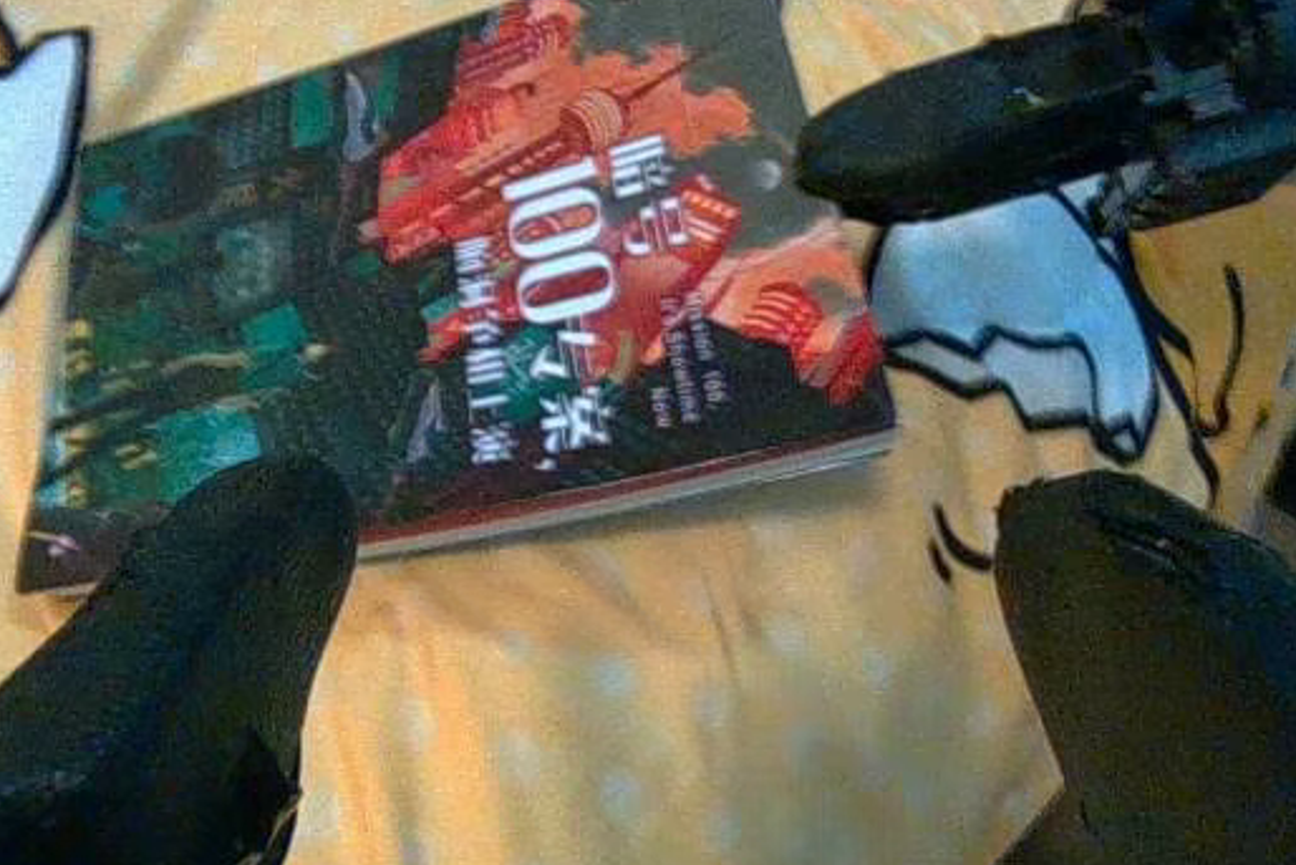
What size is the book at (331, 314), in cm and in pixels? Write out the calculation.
Real size ~ 19.4 cm
Edge pixels: (55, 386), (799, 193)
Size in pixels = sqrt((799 - 55)**2 + (386 - 193)**2) = 769 px
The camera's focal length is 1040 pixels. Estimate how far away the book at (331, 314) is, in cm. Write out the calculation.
Distance from the camera = focal length * real size / size in pixels = 1040 * 19.4 / 769 = 26.2 cm
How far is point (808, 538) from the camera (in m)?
0.27
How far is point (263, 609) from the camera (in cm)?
7.9
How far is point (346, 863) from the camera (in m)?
0.22
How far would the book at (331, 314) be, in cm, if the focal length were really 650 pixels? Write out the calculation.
Distance from the camera = focal length * real size / size in pixels = 650 * 19.4 / 769 = 16.4 cm
